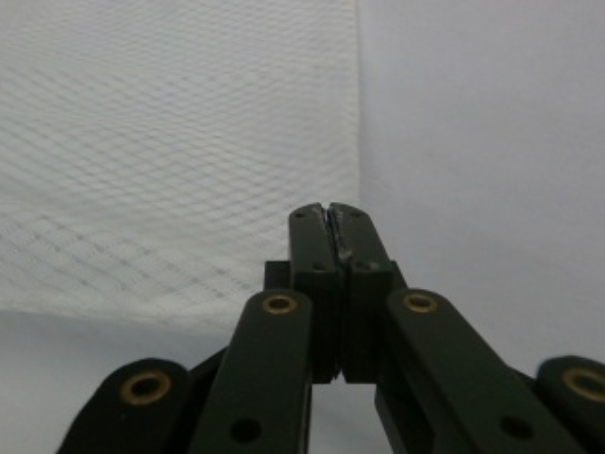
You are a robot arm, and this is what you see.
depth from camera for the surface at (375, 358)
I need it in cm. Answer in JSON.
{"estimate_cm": 8.1}
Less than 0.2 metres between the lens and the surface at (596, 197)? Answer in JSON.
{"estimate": true}
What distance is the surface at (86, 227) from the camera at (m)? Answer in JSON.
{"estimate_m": 0.176}
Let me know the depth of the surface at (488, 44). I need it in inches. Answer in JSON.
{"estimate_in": 8.0}
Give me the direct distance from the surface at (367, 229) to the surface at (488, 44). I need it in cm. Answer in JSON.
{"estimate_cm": 16.0}
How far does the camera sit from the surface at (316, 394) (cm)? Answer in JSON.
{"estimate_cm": 14.8}
